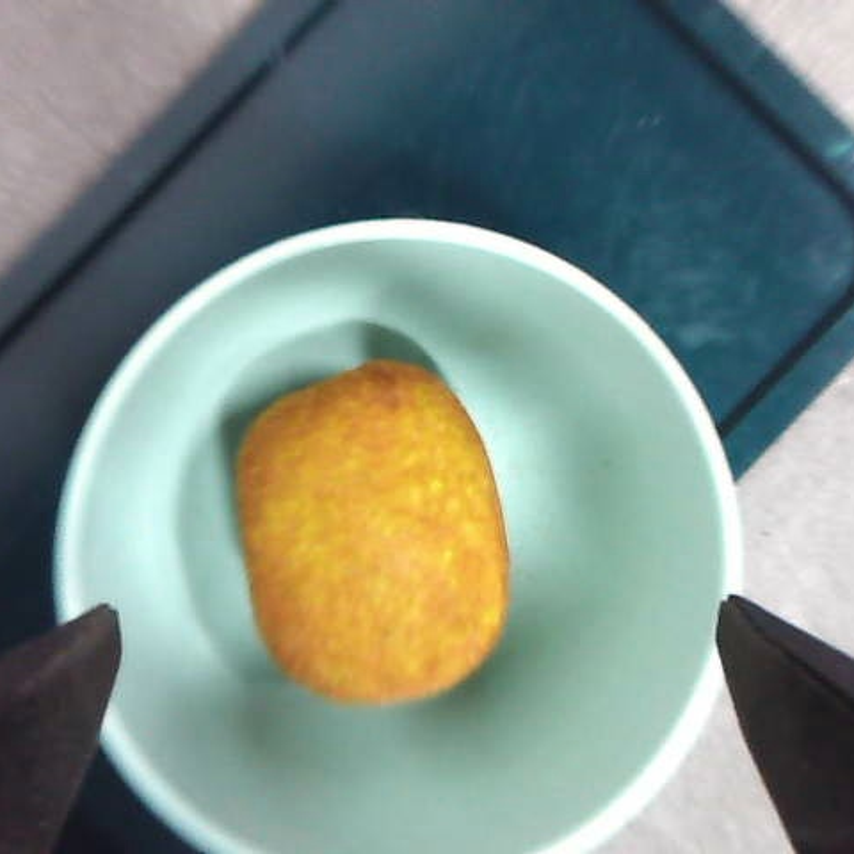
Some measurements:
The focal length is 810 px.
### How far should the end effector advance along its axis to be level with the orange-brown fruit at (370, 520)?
39 mm

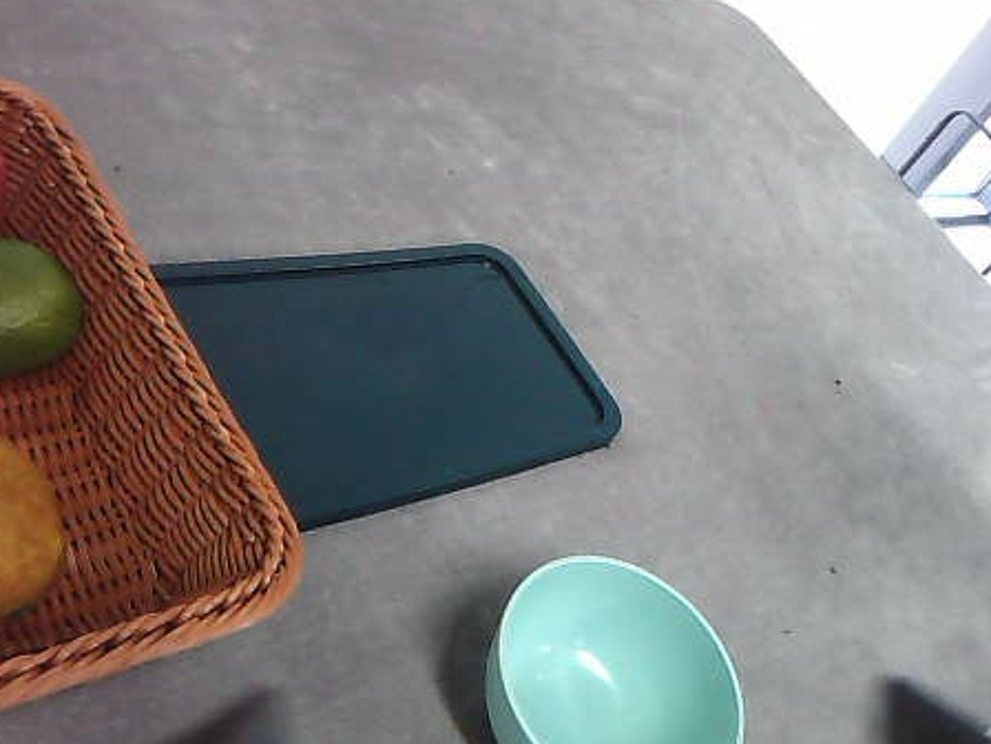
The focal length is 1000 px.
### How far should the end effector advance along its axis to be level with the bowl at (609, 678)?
319 mm

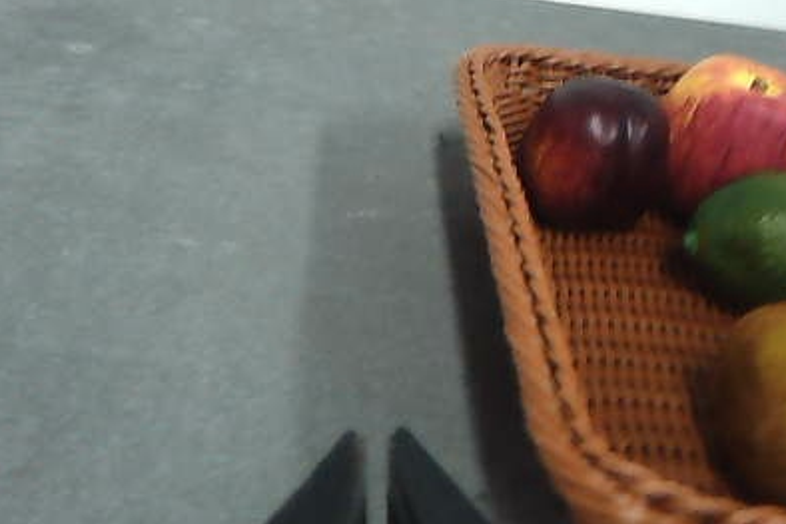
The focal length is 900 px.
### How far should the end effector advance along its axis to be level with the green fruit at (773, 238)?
215 mm

